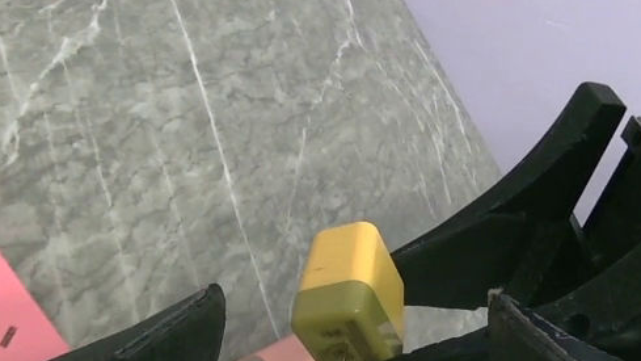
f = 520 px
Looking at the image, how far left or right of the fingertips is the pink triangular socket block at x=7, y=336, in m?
0.108 m left
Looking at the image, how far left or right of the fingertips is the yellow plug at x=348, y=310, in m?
0.002 m left
